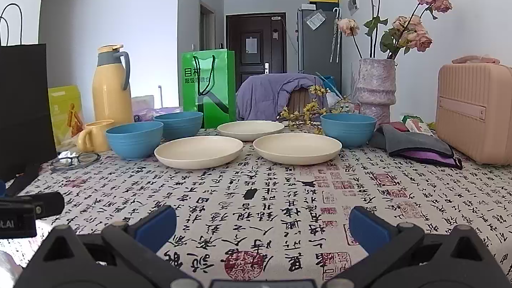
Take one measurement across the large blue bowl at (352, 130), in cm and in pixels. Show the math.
Real size: about 12.8 cm
Edges: (322, 130), (374, 130)
Size in pixels = 374 - 322 = 52 px
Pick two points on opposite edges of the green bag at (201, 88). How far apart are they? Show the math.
Real size: about 18.9 cm
Edges: (181, 89), (235, 88)
Size in pixels = sqrt((235 - 181)^2 + (89 - 88)^2) = 54 px
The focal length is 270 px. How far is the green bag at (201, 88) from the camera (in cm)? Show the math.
Distance = focal length * real size / size in pixels = 270 * 18.9 / 54 = 94.5 cm
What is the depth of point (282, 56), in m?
5.003
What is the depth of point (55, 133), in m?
0.617
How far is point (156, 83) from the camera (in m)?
3.033
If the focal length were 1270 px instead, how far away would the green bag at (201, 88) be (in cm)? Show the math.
Distance = focal length * real size / size in pixels = 1270 * 18.9 / 54 = 444.5 cm
